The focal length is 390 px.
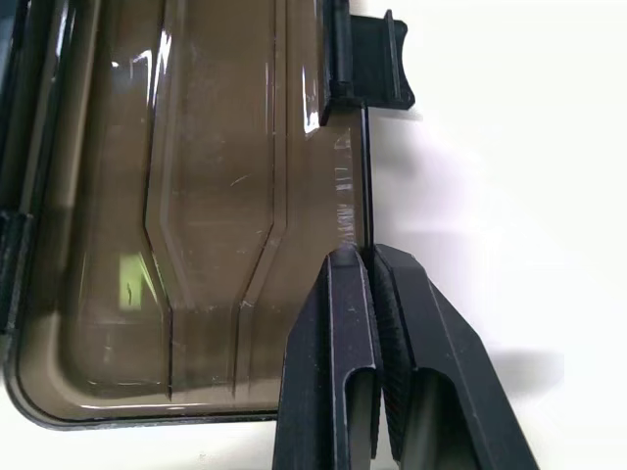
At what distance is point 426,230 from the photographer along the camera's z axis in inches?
5.22

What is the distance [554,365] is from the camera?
132mm

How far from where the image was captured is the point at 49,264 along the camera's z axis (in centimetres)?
9.9

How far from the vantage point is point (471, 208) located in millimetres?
142

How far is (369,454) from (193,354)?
54 mm

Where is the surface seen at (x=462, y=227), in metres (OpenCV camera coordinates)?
(0.055, -0.003, 0.138)

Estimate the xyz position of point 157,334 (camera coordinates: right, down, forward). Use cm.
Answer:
(-3.9, 2.6, 9.9)

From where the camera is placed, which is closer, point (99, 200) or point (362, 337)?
point (362, 337)

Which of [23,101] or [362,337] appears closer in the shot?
[362,337]

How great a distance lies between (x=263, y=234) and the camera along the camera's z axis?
0.353 ft

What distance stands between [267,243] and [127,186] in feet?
0.139

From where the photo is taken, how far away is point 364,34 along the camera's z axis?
11.9 cm

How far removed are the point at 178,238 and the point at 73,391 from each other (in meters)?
0.045

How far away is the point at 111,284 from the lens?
0.101 metres

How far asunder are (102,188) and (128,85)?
1.29 inches

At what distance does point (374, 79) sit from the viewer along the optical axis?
0.115m

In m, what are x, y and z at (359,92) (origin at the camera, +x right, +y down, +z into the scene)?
(0.015, -0.042, 0.114)

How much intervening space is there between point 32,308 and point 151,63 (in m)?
0.077

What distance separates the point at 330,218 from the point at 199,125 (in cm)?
4.8

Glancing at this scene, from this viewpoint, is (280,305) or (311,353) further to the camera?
(280,305)

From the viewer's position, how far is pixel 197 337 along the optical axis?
0.100m
